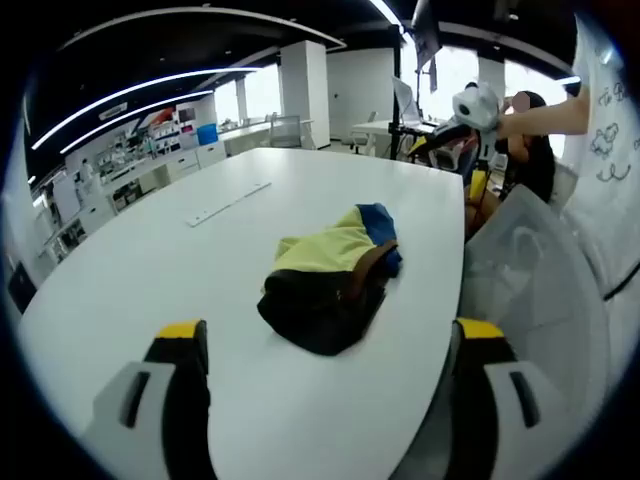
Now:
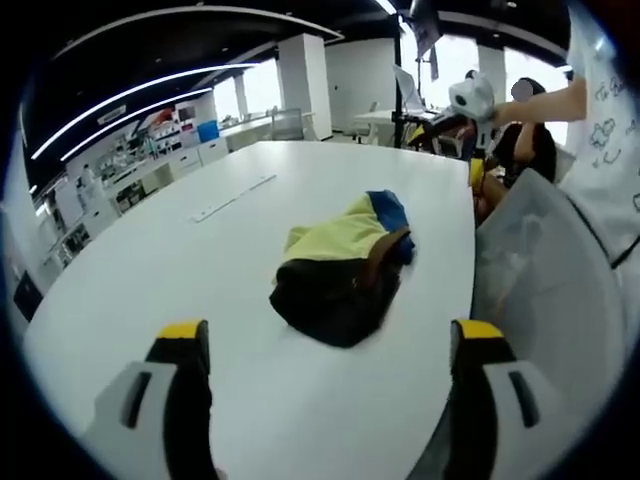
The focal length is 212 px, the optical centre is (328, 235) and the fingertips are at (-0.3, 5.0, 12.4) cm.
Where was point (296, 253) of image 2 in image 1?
[284, 263]
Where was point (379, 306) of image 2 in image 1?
[363, 318]
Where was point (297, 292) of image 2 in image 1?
[283, 301]
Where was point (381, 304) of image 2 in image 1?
[365, 316]
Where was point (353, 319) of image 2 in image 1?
[336, 329]
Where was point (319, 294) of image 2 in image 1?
[305, 305]
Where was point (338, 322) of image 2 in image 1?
[322, 332]
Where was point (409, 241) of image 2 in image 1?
[396, 254]
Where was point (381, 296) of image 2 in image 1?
[365, 308]
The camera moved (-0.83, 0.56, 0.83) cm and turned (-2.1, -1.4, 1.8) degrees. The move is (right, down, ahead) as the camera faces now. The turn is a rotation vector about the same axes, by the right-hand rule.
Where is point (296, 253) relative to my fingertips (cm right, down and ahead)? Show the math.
In image 1: (284, 263)
Lens distortion: small
Without the rotation = (284, 263) rotated by (2.1, 1.4, -1.8) degrees = (290, 256)
Shift in x = 290 - 296 = -6 px, too small to triangulate
Estimated depth ≈ 24.6 cm
Right of the camera = (x - centre x) * depth / focal length = (296 - 328) * 24.6 / 212 = -3.7 cm
Down from the camera = (y - centre y) * depth / focal length = (253 - 235) * 24.6 / 212 = 2.1 cm
Offset = (right, down, depth) - fingertips = (-3.7, 2.1, 24.6) - (-0.3, 5.0, 12.4) = (-3.4, -2.9, 12.2) cm
Between the fingers? no
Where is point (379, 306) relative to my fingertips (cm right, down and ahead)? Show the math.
In image 1: (363, 318)
Lens distortion: small
Without the rotation = (363, 318) rotated by (2.1, 1.4, -1.8) degrees = (370, 308)
Shift in x = 370 - 379 = -9 px, too small to triangulate
Estimated depth ≈ 22.9 cm
Right of the camera ≈ 5.9 cm
Down from the camera ≈ 8.2 cm
Offset = (right, down, depth) - fingertips = (5.9, 8.2, 22.9) - (-0.3, 5.0, 12.4) = (6.2, 3.2, 10.5) cm
Between the fingers? no
